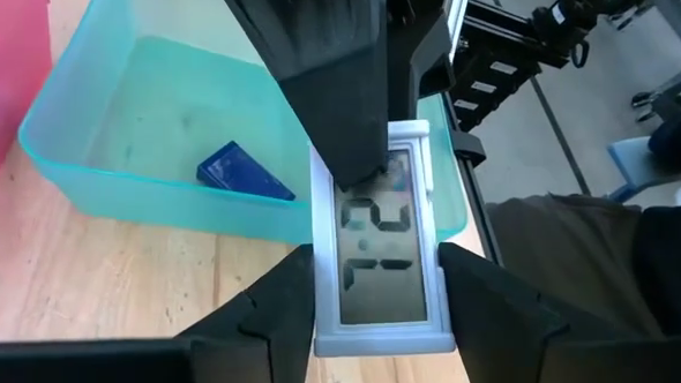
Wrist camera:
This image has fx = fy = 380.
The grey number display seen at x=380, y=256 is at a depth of 9.9cm.
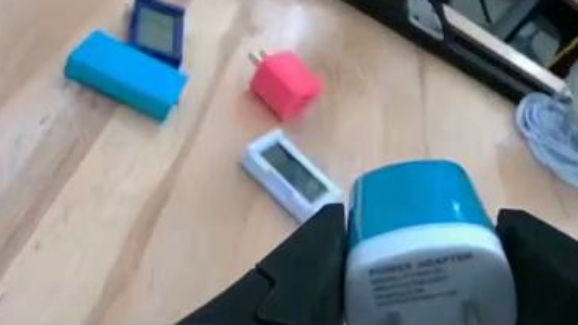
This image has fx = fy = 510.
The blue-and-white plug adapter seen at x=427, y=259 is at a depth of 8.1cm.
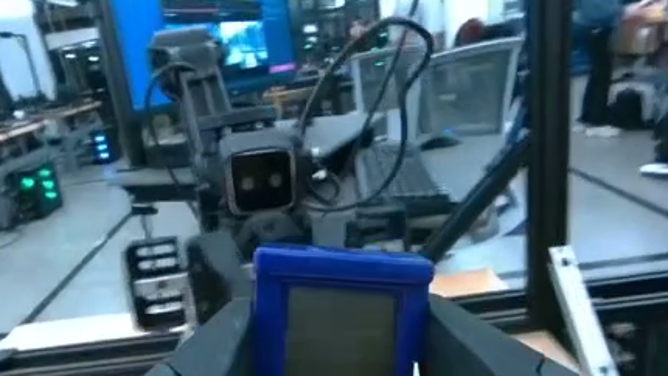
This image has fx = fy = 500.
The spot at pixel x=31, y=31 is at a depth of 492.2cm.
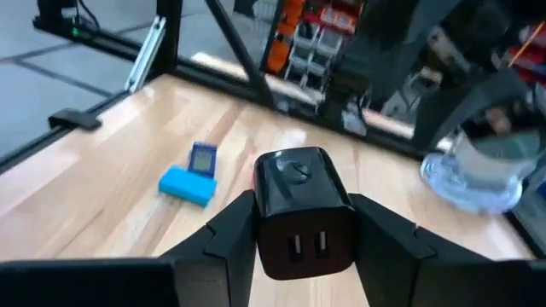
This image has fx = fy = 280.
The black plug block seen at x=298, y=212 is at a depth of 8.5cm.
